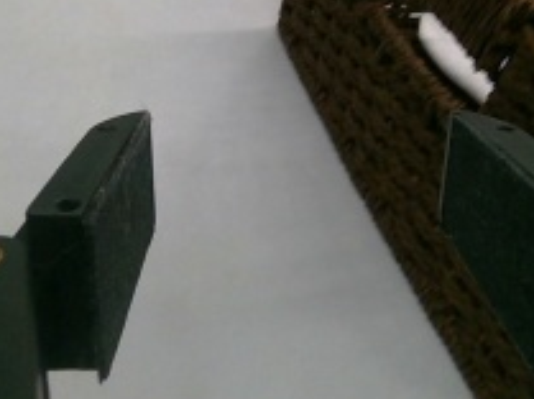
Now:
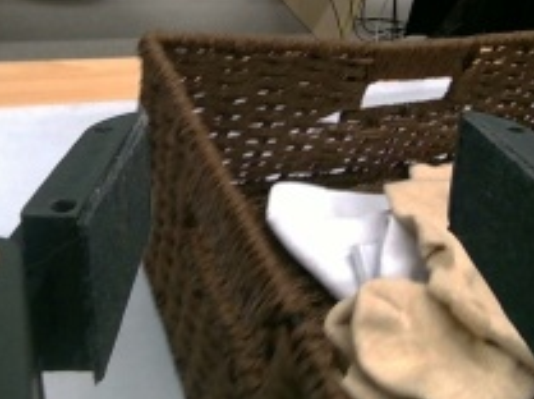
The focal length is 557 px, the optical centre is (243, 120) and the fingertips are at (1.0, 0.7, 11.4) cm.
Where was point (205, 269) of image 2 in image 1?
[395, 34]
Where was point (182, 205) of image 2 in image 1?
out of view
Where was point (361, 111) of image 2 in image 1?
out of view
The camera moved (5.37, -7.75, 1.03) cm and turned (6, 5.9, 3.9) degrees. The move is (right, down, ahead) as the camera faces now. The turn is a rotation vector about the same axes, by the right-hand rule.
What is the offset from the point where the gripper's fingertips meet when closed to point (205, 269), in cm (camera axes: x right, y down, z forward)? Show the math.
Match in image 1: (395, 34)
Lens distortion: small
Corrected for the turn = (395, 34) rotated by (-6, -5.9, -3.9) degrees = (330, 86)
Parallax in y = 86 - 269 = -183 px
Pixels from centre = 86 - 120 = -34 px
Depth = (focal length * move down - pixels from centre * move ahead) / parallax = (557 * (-7.75) - (-34) * 1.03) / (-183) = (-4316.75 - (-35.02)) / (-183) = -4281.73 / (-183) = 23.4 cm
Right of the camera = (x - centre x) * depth / focal length = (205 - 243) * 23.4 / 557 = -1.6 cm
Down from the camera = (y - centre y) * depth / focal length = (269 - 120) * 23.4 / 557 = 6.3 cm
Offset = (right, down, depth) - fingertips = (-1.6, 6.3, 23.4) - (1.0, 0.7, 11.4) = (-2.6, 5.6, 12.0) cm
Between the fingers? no
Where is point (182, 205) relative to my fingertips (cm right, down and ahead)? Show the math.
Match in image 1: out of view, so can't triangulate
Depth by eye ~ 24.6 cm
Right of the camera = (x - centre x) * depth / focal length = (182 - 243) * 24.6 / 557 = -2.7 cm
Down from the camera = (y - centre y) * depth / focal length = (205 - 120) * 24.6 / 557 = 3.8 cm
Offset = (right, down, depth) - fingertips = (-2.7, 3.8, 24.6) - (1.0, 0.7, 11.4) = (-3.7, 3.1, 13.2) cm
Between the fingers? no
